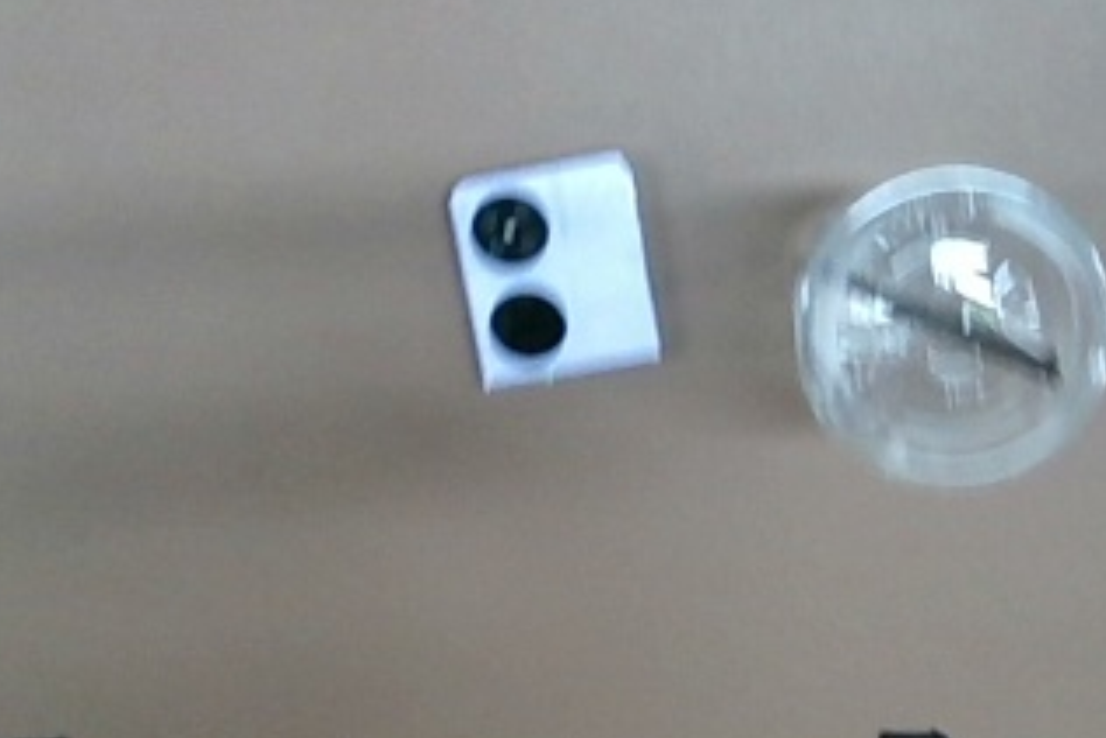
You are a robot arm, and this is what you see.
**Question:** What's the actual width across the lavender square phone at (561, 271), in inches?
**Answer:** Approximately 3.0 in

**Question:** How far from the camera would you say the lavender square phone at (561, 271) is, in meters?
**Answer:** Approximately 0.563 m

